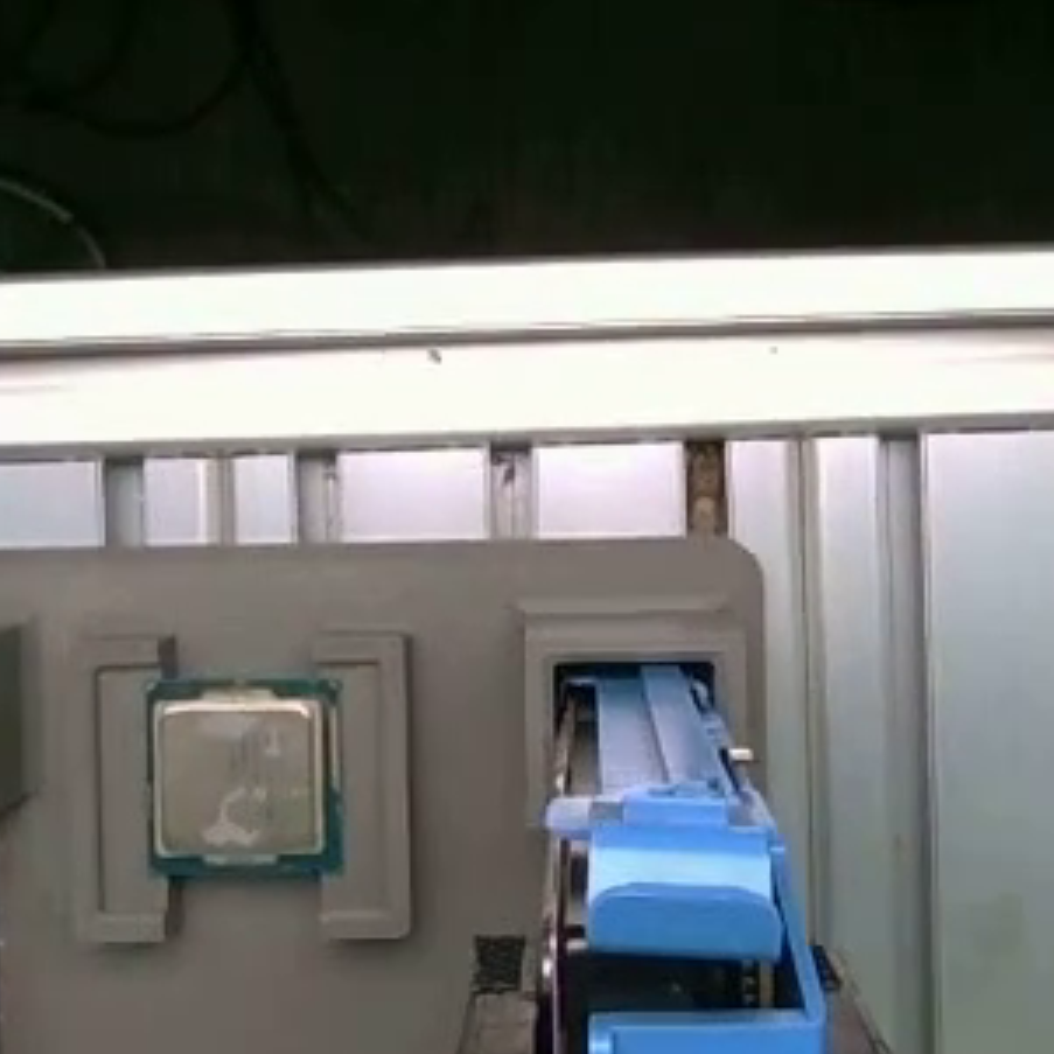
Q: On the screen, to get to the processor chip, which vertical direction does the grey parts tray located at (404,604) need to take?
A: down
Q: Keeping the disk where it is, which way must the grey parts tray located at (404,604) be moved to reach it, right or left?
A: right
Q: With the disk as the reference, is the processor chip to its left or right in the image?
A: left
